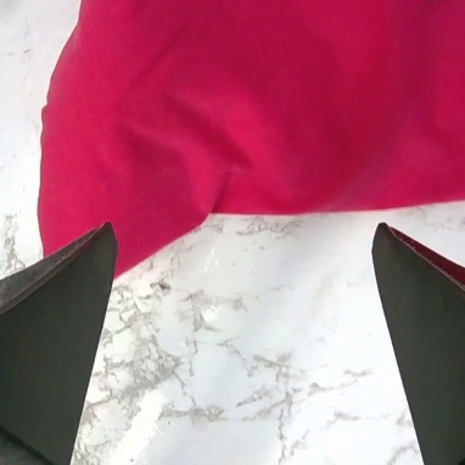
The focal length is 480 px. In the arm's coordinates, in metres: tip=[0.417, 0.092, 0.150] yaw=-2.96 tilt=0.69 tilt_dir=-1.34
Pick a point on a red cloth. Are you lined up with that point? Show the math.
Red cloth: pixel (290, 45)
Going straight down, the gripper lands at: (252, 177)
Offset right in the picture: about 0.019 m
Offset up in the picture: about 0.068 m
Picture right, in the arm's axes = (cos(yaw), sin(yaw)) = (cos(-2.96), sin(-2.96)) = (-0.984, -0.181)
Picture up, in the arm's axes = (-sin(yaw), cos(yaw)) = (0.181, -0.984)
Move = offset right * picture right + offset up * picture up = 0.019 * (-0.984, -0.181) + 0.068 * (0.181, -0.984) = (-0.006, -0.070) m
New position = tip + move = (0.417, 0.092) + (-0.006, -0.070) = (0.411, 0.022) m
Length of the move = sqrt((-0.006)^2 + (-0.070)^2) = 0.070 m
Lined up (within 0.02 m)? 0.070 >= 0.02, so no
